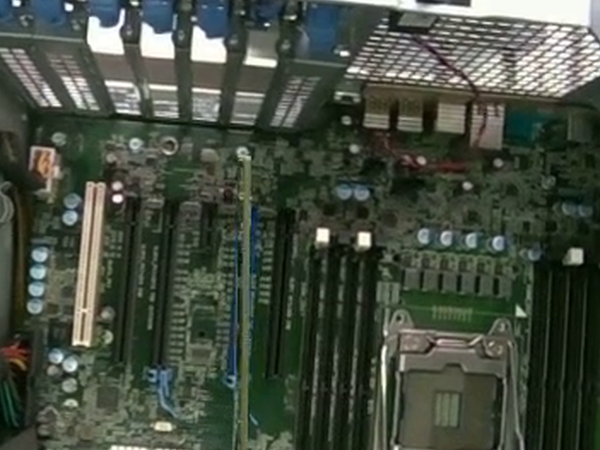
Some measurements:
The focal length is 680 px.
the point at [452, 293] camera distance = 37.6cm
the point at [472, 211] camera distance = 38.2cm
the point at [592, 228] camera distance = 39.3cm
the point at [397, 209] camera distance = 37.7cm
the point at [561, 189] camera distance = 39.4cm
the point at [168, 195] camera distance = 35.9cm
